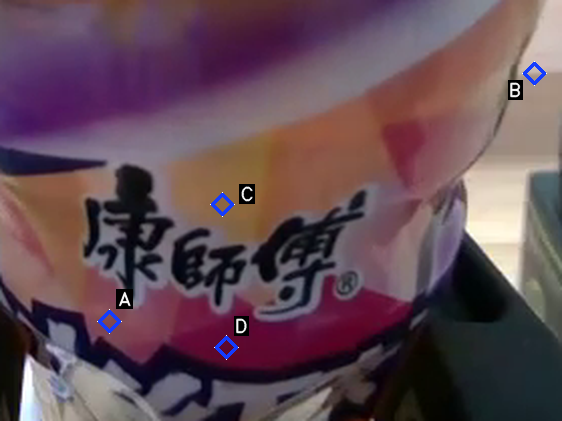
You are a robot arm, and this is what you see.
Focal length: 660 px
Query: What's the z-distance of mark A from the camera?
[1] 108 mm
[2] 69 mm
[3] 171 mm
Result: 2
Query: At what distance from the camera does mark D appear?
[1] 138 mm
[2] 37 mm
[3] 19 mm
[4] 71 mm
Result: 4
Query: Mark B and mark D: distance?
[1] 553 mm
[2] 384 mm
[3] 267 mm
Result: 1
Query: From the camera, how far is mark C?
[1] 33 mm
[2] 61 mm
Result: 2
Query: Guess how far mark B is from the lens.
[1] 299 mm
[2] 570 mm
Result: 2
